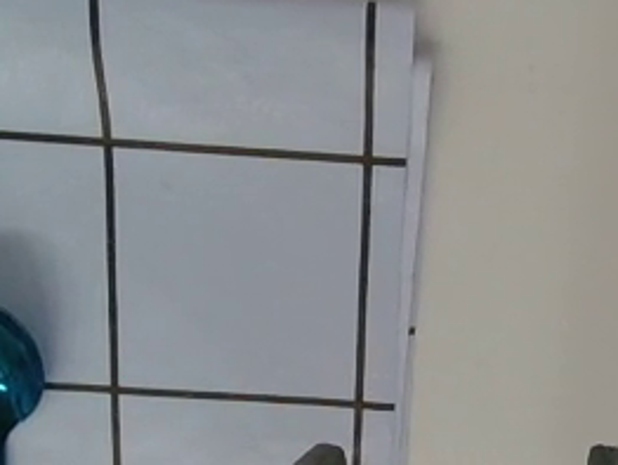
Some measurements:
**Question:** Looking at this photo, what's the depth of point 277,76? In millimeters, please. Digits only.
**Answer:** 303

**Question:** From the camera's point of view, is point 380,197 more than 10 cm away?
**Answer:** Yes

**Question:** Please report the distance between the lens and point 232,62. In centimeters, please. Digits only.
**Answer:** 30.4

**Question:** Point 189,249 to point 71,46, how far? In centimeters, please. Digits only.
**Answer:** 7.1

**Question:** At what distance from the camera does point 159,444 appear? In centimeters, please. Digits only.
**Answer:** 32.4

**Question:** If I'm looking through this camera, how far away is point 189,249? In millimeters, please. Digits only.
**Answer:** 315

